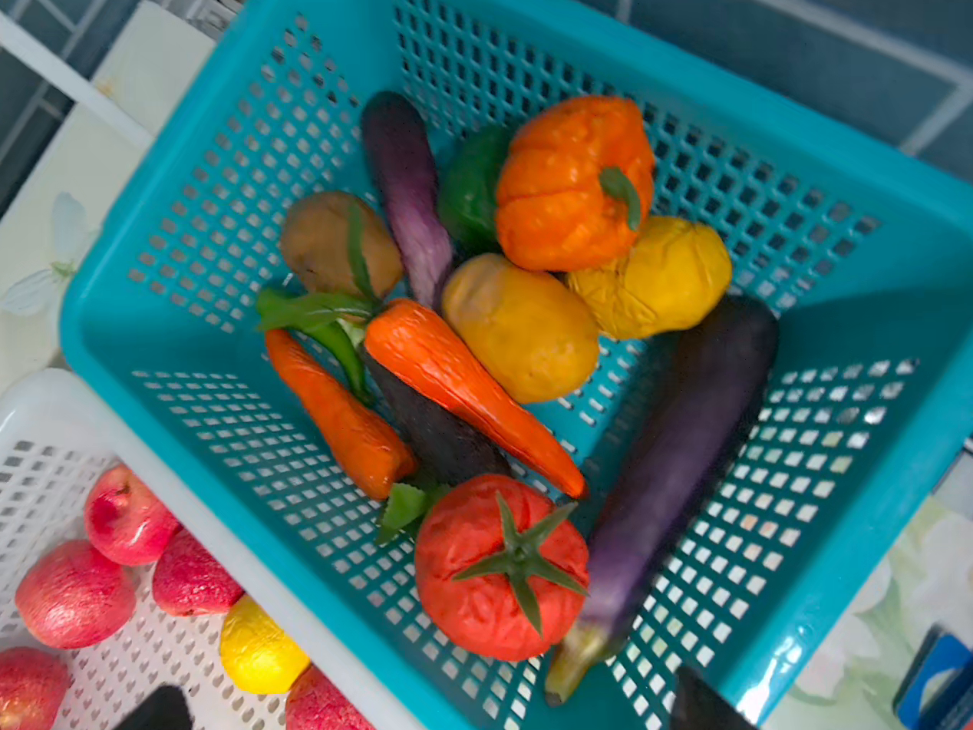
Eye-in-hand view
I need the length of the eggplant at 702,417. 188 millimetres.
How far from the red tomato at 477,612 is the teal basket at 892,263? 211 millimetres.
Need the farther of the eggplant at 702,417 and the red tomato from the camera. The eggplant.
